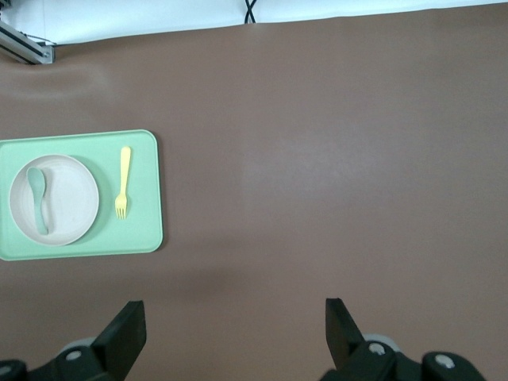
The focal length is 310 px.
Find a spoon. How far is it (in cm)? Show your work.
Pixel: (37, 199)
Opposite edges: (34, 168), (45, 234)
Apparent span = sqrt((45 - 34)^2 + (234 - 168)^2) = 67 px
Physical span: about 14.5 cm
Depth = focal length * physical span / apparent span = 310 * 14.5 / 67 = 67.1 cm
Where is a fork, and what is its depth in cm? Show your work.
Pixel: (123, 181)
Opposite edges: (120, 218), (125, 146)
Apparent span = sqrt((125 - 120)^2 + (218 - 146)^2) = 72 px
Physical span: about 15.7 cm
Depth = focal length * physical span / apparent span = 310 * 15.7 / 72 = 67.6 cm
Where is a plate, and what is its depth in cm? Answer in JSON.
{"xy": [74, 199], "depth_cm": 66.4}
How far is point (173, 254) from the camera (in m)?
0.663
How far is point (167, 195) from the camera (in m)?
0.665
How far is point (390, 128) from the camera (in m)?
0.648
